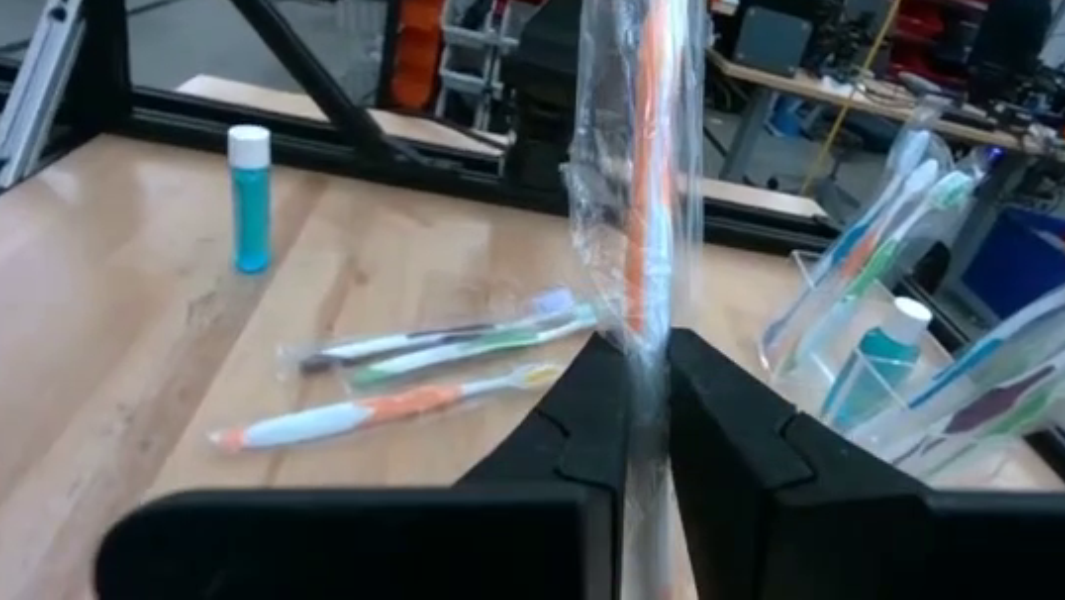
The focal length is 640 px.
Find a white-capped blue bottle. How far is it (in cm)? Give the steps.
Position in the image: (248, 135)
Edges: (249, 125), (249, 272)
Span in the image = 272 − 125 = 147 px
True span ≈ 9.4 cm
Depth = focal length × true span ÷ span in the image = 640 × 9.4 ÷ 147 = 40.9 cm
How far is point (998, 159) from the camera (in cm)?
268.3
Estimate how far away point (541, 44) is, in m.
0.523
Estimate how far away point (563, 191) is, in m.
0.592
